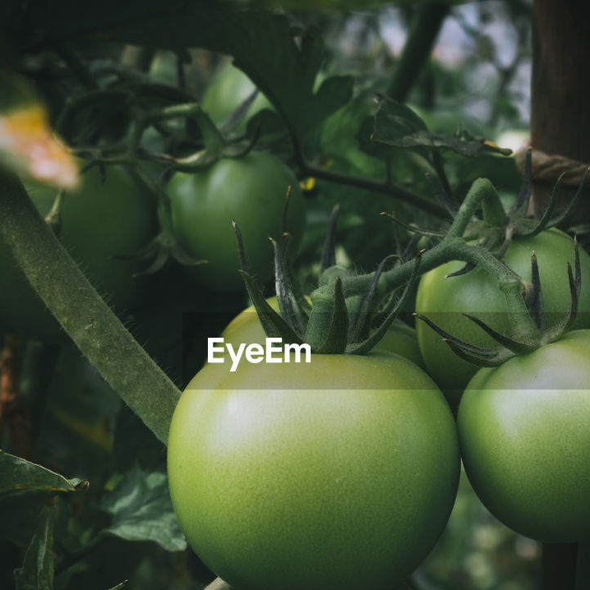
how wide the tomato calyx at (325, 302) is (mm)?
Looks like 39mm.

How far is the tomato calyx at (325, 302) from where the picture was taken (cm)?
Estimated at 24.8cm.

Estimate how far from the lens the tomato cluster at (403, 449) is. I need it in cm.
It's roughly 23.5cm from the lens.

